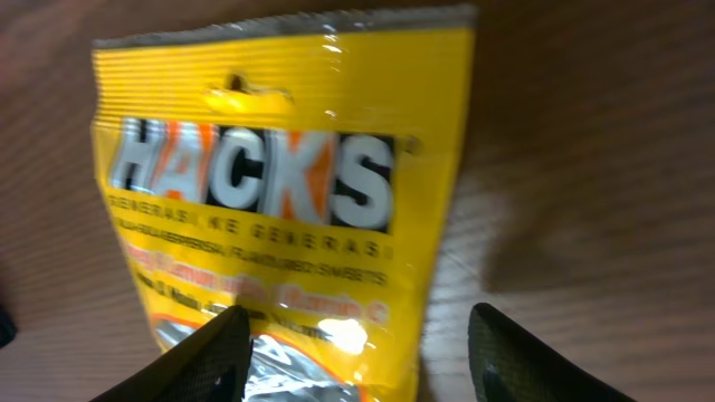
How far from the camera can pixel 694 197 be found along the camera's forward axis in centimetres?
7.9

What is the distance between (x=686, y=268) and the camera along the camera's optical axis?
8.5cm

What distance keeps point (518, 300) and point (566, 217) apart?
0.03 metres

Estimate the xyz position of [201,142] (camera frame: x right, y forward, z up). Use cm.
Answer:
(-4.1, 9.8, 1.5)

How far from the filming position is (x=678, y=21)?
0.07 metres

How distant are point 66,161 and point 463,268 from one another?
0.15 meters

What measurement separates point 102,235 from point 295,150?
0.11 metres

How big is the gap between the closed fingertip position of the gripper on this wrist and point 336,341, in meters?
0.007

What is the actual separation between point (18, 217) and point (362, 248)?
0.569 feet

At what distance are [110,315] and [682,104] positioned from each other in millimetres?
220

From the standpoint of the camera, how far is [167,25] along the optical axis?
10.3 cm

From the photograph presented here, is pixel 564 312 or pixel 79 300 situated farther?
pixel 79 300

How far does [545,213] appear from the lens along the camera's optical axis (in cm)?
9.0

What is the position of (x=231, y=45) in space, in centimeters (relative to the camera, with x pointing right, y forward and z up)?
(-3.0, 8.9, 3.8)

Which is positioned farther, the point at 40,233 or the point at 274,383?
the point at 40,233

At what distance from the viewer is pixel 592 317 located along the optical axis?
9.6 cm

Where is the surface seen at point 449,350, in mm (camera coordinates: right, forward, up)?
(30, 115, -48)

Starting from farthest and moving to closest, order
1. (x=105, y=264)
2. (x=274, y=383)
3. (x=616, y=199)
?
(x=105, y=264) > (x=274, y=383) > (x=616, y=199)

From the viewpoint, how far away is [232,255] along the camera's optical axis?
9.4 centimetres

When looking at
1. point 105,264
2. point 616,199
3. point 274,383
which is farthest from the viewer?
point 105,264

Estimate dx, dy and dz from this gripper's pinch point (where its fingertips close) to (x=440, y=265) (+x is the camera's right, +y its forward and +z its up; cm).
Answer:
(2.5, 1.0, 1.6)

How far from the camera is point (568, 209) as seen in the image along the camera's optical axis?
8.8cm

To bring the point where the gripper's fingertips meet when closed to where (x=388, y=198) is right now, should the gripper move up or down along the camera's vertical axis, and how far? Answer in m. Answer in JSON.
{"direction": "up", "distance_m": 0.035}

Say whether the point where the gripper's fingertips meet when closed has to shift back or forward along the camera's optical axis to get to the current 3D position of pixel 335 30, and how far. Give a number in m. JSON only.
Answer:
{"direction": "back", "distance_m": 0.019}

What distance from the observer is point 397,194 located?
0.258 feet

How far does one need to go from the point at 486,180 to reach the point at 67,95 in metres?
0.14
